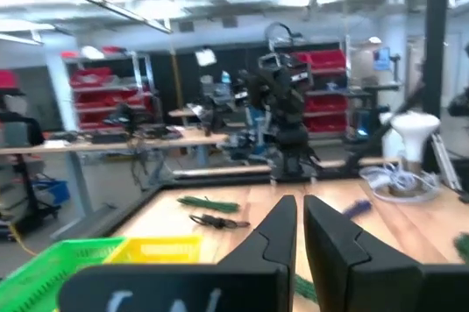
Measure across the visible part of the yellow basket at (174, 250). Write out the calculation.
Physical span ≈ 11.3 cm
Edge pixels: (116, 249), (199, 249)
Span in pixels = 199 - 116 = 83 px
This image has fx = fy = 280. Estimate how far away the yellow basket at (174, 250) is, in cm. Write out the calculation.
Distance from the camera = focal length × physical span / span in pixels = 280 × 11.3 / 83 = 38.1 cm
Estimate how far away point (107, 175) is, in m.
3.981
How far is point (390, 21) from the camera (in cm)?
461.2
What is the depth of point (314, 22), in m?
4.888
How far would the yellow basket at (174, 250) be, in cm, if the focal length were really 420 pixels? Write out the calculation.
Distance from the camera = focal length × physical span / span in pixels = 420 × 11.3 / 83 = 57.2 cm
